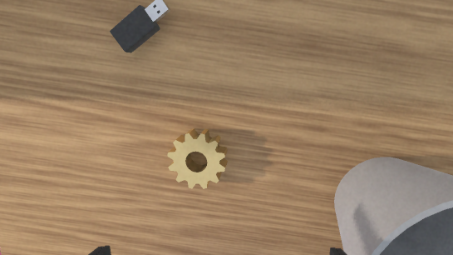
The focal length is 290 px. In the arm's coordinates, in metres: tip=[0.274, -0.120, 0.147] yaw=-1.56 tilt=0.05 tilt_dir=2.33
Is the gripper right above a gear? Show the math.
Gear: pixel (194, 168)
Spot straight below the gripper: (237, 168)
Gap right in the picture ≈ -0.029 m
Gap up in the picture ≈ 0.002 m
Picture right, in the arm's axes = (cos(yaw), sin(yaw)) = (cos(-1.56), sin(-1.56)) = (0.011, -1.000)
Picture up, in the arm's axes = (-sin(yaw), cos(yaw)) = (1.000, 0.011)
Move = gap right × picture right + gap up × picture up = -0.029 × (0.011, -1.000) + 0.002 × (1.000, 0.011) = (0.002, 0.029) m
New position = tip + move = (0.274, -0.120) + (0.002, 0.029) = (0.276, -0.091) m
Distance to move = √(0.002² + 0.029²) = 0.029 m
Lined up (within 0.02 m)? 0.029 ≥ 0.02, so no
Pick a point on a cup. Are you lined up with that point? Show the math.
Cup: pixel (434, 254)
Spot straight below the gripper: (237, 168)
Gap right in the picture ≈ 0.129 m
Gap up in the picture ≈ -0.044 m
Picture right, in the arm's axes = (cos(yaw), sin(yaw)) = (cos(-1.56), sin(-1.56)) = (0.011, -1.000)
Picture up, in the arm's axes = (-sin(yaw), cos(yaw)) = (1.000, 0.011)
Move = gap right × picture right + gap up × picture up = 0.129 × (0.011, -1.000) + (-0.044) × (1.000, 0.011) = (-0.043, -0.129) m
New position = tip + move = (0.274, -0.120) + (-0.043, -0.129) = (0.231, -0.249) m
Distance to move = √((-0.043)² + (-0.129)²) = 0.136 m
Lined up (within 0.02 m)? 0.136 ≥ 0.02, so no
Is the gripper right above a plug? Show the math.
Plug: pixel (140, 25)
Spot straight below the gripper: (237, 168)
Gap right in the picture ≈ -0.057 m
Gap up in the picture ≈ 0.091 m
Picture right, in the arm's axes = (cos(yaw), sin(yaw)) = (cos(-1.56), sin(-1.56)) = (0.011, -1.000)
Picture up, in the arm's axes = (-sin(yaw), cos(yaw)) = (1.000, 0.011)
Move = gap right × picture right + gap up × picture up = -0.057 × (0.011, -1.000) + 0.091 × (1.000, 0.011) = (0.090, 0.058) m
New position = tip + move = (0.274, -0.120) + (0.090, 0.058) = (0.364, -0.062) m
Distance to move = √(0.090² + 0.058²) = 0.107 m
Lined up (within 0.02 m)? 0.107 ≥ 0.02, so no
